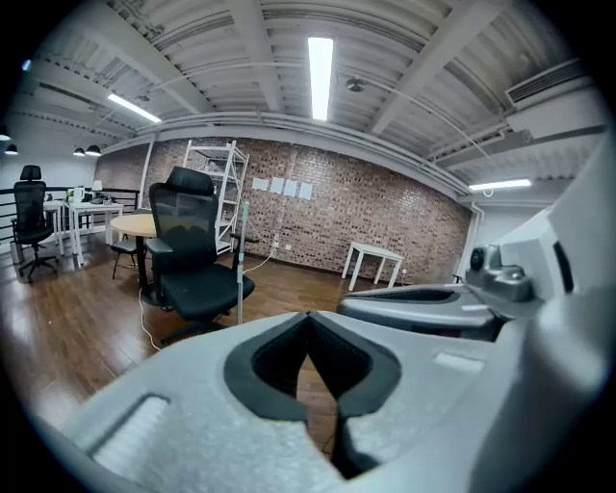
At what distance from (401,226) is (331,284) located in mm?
1982

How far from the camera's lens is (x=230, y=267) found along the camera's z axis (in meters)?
2.280

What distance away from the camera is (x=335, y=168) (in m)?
2.624

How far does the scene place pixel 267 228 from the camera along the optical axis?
2.828 m

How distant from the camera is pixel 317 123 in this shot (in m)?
2.005

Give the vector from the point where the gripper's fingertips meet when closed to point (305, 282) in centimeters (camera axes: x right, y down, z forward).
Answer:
(-5.2, 58.4, 226.7)

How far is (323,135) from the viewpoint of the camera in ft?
7.469

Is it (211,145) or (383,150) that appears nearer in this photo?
(383,150)

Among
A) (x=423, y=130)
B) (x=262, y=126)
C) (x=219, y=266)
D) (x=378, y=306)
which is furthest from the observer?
(x=262, y=126)

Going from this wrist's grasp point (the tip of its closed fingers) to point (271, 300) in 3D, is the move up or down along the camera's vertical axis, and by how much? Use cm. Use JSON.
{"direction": "down", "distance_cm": 64.1}

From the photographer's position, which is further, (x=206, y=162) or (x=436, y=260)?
(x=436, y=260)

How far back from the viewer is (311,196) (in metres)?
2.723

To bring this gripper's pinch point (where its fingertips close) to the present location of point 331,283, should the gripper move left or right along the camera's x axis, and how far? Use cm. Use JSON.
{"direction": "right", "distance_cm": 41.2}

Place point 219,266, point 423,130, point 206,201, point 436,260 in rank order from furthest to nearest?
point 436,260, point 423,130, point 219,266, point 206,201

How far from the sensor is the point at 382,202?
274.5 cm

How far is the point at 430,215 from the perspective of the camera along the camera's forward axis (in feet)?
9.169

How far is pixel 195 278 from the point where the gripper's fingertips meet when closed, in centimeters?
103.8

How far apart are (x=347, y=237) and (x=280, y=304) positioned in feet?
6.134

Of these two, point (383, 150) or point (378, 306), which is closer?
point (378, 306)

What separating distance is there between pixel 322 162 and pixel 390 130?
58.67 inches

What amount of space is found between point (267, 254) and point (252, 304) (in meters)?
1.493

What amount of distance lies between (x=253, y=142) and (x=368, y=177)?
2.428 meters

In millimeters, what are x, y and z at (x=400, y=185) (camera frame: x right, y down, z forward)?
(1981, -1266, 2681)

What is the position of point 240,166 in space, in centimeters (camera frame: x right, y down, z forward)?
(-137.0, -158.2, 257.0)

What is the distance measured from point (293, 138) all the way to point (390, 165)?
2.069 m

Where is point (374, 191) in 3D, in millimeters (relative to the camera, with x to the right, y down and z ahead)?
(1351, -1083, 2703)

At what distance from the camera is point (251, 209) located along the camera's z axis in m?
2.754
